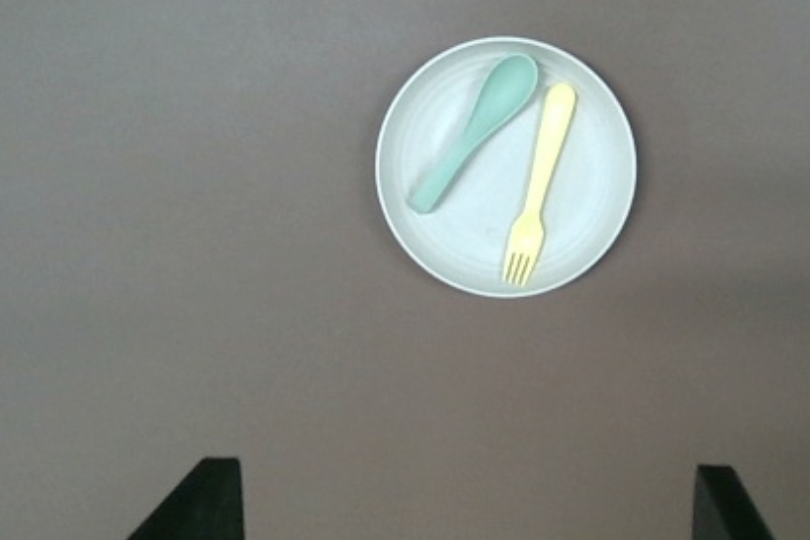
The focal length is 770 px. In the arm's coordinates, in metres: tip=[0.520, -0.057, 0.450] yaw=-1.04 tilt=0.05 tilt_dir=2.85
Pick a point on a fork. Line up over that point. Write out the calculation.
Fork: pixel (526, 234)
Spot straight below the gripper: (526, 228)
Error right in the picture ~ 0.001 m
Error up in the picture ~ -0.005 m
Picture right, in the arm's axes = (cos(yaw), sin(yaw)) = (cos(-1.04), sin(-1.04)) = (0.506, -0.862)
Picture up, in the arm's axes = (-sin(yaw), cos(yaw)) = (0.862, 0.506)
Move = error right * picture right + error up * picture up = 0.001 * (0.506, -0.862) + (-0.005) * (0.862, 0.506) = (-0.004, -0.003) m
Target = tip + move = (0.520, -0.057) + (-0.004, -0.003) = (0.516, -0.060) m
Distance to move = sqrt((-0.004)**2 + (-0.003)**2) = 0.005 m
Lined up before moving (within 0.02 m)? 0.005 < 0.02, so yes
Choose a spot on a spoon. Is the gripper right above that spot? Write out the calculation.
Spoon: pixel (508, 86)
Spot straight below the gripper: (526, 228)
Error right in the picture ~ -0.011 m
Error up in the picture ~ 0.110 m
Picture right, in the arm's axes = (cos(yaw), sin(yaw)) = (cos(-1.04), sin(-1.04)) = (0.506, -0.862)
Picture up, in the arm's axes = (-sin(yaw), cos(yaw)) = (0.862, 0.506)
Move = error right * picture right + error up * picture up = -0.011 * (0.506, -0.862) + 0.110 * (0.862, 0.506) = (0.089, 0.065) m
Target = tip + move = (0.520, -0.057) + (0.089, 0.065) = (0.609, 0.008) m
Distance to move = sqrt(0.089**2 + 0.065**2) = 0.110 m
Lined up (within 0.02 m)? 0.110 >= 0.02, so no
